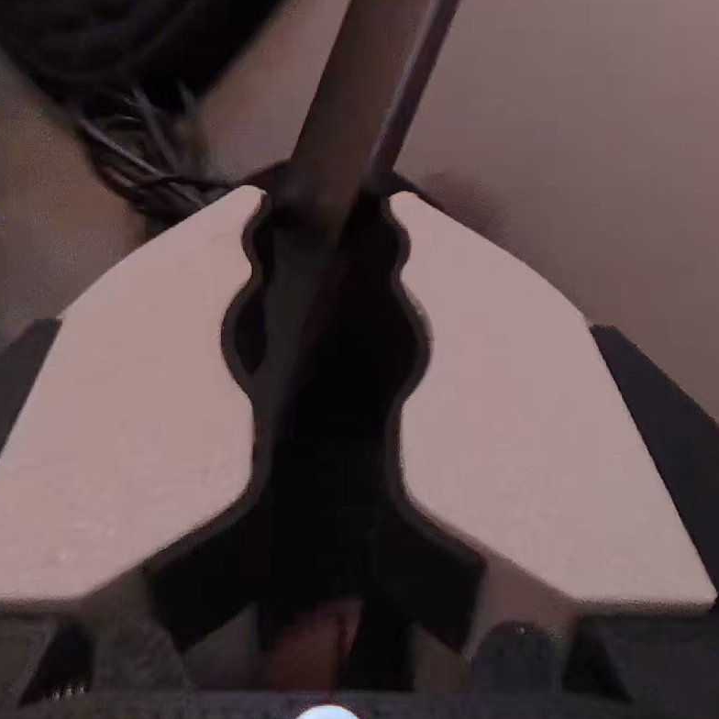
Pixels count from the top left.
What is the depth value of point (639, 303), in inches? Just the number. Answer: 6
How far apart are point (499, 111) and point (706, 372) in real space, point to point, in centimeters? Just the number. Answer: 7
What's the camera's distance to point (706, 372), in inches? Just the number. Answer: 6
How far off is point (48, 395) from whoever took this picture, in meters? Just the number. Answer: 0.08
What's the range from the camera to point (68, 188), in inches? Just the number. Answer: 9
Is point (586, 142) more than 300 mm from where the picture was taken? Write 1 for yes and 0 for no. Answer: 0
